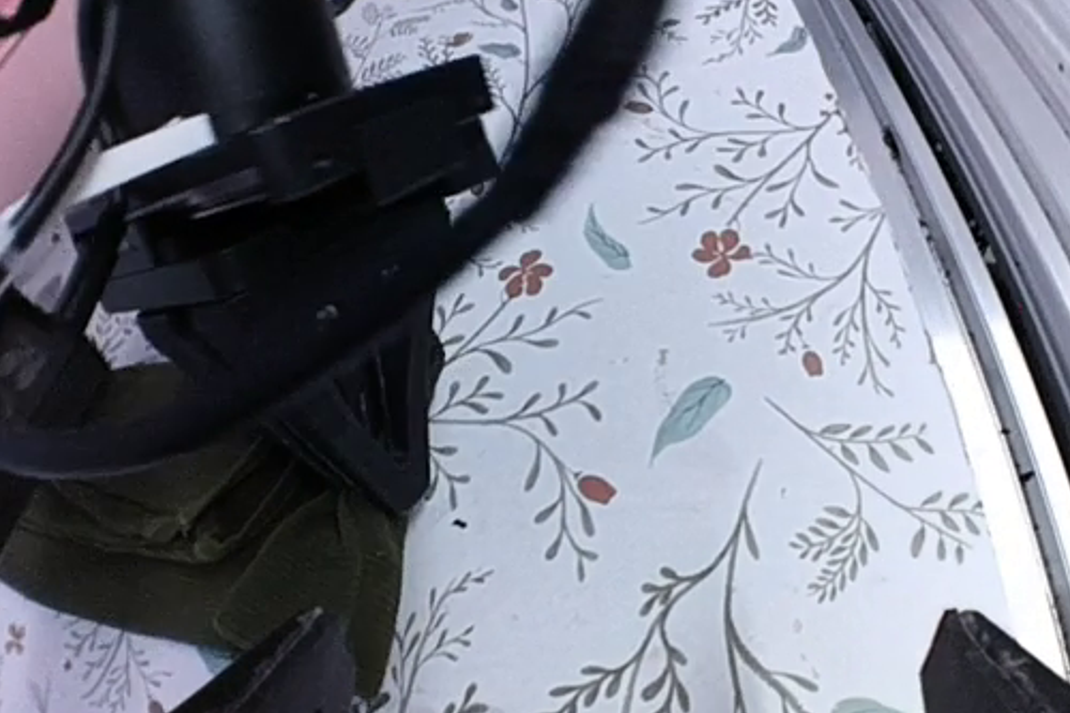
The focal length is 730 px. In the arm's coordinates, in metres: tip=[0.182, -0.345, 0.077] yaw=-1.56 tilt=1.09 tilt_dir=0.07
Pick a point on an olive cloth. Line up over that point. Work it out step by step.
Olive cloth: at (221, 542)
Spot straight below the gripper: (678, 701)
Error right in the picture ≈ -0.125 m
Error up in the picture ≈ 0.033 m
Picture right, in the arm's axes = (cos(yaw), sin(yaw)) = (cos(-1.56), sin(-1.56)) = (0.011, -1.000)
Picture up, in the arm's axes = (-sin(yaw), cos(yaw)) = (1.000, 0.011)
Move = error right · picture right + error up · picture up = -0.125 · (0.011, -1.000) + 0.033 · (1.000, 0.011) = (0.032, 0.125) m
New position = tip + move = (0.182, -0.345) + (0.032, 0.125) = (0.214, -0.220) m
Distance to move = √(0.032² + 0.125²) = 0.129 m
Lined up already (within 0.02 m)? 0.129 ≥ 0.02, so no
